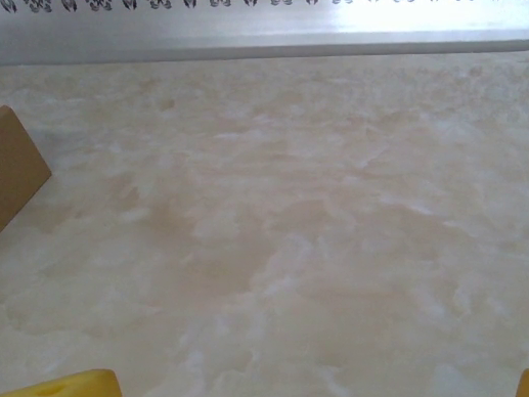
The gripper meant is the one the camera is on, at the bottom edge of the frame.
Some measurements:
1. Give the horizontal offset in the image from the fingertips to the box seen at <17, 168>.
Left: 7.4 in.
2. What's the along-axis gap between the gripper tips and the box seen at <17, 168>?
6.9 in.
